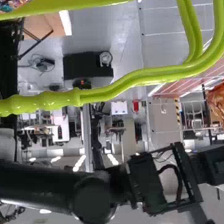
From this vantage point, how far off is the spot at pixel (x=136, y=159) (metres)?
0.404 meters.
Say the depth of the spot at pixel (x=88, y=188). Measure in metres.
0.368 meters.
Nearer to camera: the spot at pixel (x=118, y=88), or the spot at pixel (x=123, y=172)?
The spot at pixel (x=118, y=88).
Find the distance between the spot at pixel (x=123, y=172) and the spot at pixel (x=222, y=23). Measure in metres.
0.284 meters.
